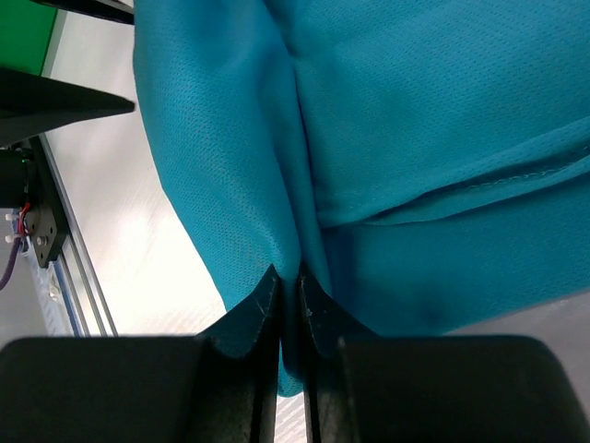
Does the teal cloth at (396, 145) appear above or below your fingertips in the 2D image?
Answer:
Above
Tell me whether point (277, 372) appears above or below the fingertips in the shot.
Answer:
Below
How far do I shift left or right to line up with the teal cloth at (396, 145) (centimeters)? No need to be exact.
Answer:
Right by 4 cm
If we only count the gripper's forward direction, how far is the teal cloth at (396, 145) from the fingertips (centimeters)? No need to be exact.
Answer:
3 cm
